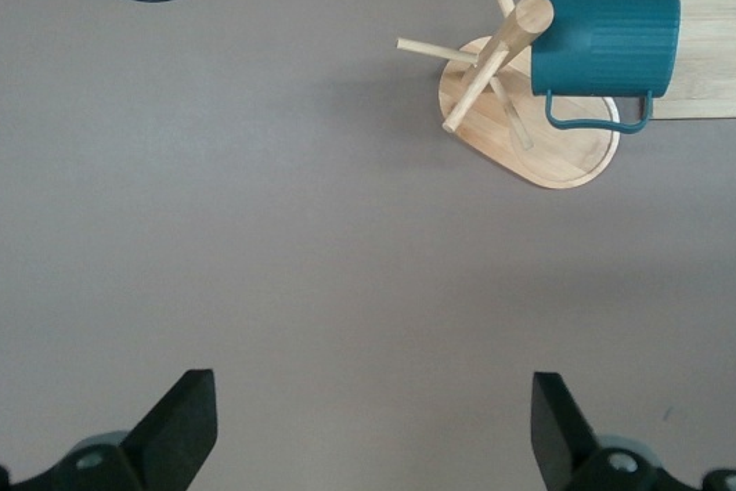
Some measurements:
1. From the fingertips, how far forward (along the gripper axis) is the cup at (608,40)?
21.1 cm from the fingertips.
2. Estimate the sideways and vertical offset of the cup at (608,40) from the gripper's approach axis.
You'd move 14.6 cm to the right and 15.3 cm up.
